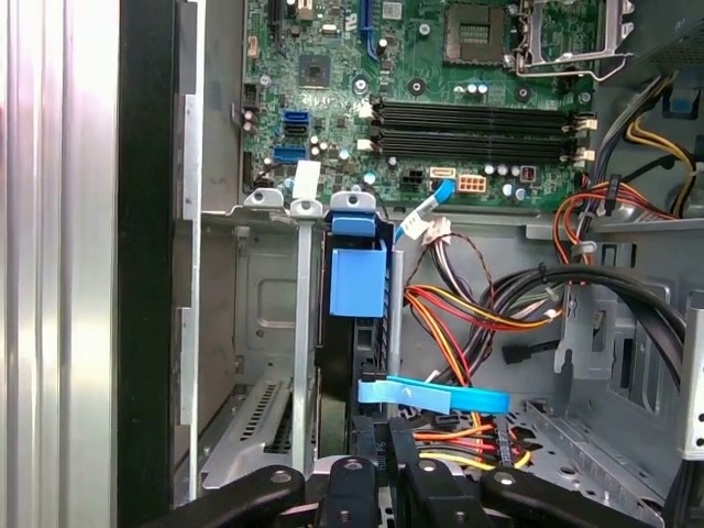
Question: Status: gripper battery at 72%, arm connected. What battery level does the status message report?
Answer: 72%

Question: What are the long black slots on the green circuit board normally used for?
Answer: Holding memory (RAM) modules

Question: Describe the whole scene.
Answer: The inside of an open metal computer case is seen from above, with a green circuit board at the top and bundles of black, red, orange and yellow cables on the right. Blue plastic parts sit near the middle, and a black gripper reaches in from the bottom. A shiny ridged metal surface runs down the left side.

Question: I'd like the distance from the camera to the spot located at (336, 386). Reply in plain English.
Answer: Maybe 17.5 cm.

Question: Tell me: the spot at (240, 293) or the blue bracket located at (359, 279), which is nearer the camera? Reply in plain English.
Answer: the blue bracket located at (359, 279)

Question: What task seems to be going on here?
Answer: A robotic gripper seems to be working inside an open computer case, perhaps assembling it or taking it apart.

